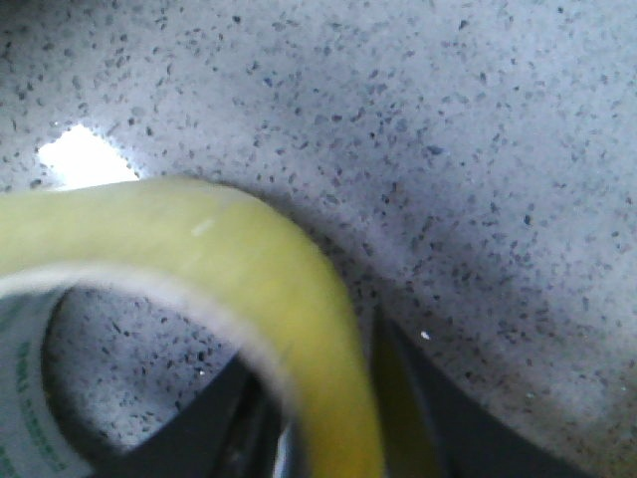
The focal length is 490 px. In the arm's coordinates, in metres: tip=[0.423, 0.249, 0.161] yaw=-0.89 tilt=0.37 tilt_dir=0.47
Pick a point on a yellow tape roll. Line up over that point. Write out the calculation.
Yellow tape roll: at (222, 248)
Going straight down, the gripper lands at: (327, 362)
Offset right in the image ≈ -0.020 m
Offset up in the image ≈ 0.029 m
Image right, in the arm's axes = (cos(yaw), sin(yaw)) = (cos(-0.89), sin(-0.89)) = (0.629, -0.777)
Image up, in the arm's axes = (-sin(yaw), cos(yaw)) = (0.777, 0.629)
Move = offset right × image right + offset up × image up = -0.020 × (0.629, -0.777) + 0.029 × (0.777, 0.629) = (0.010, 0.034) m
Goal = tip + move = (0.423, 0.249) + (0.010, 0.034) = (0.433, 0.283) m
Length of the move = √(0.010² + 0.034²) = 0.035 m
Already lined up (within 0.02 m)? 0.035 ≥ 0.02, so no
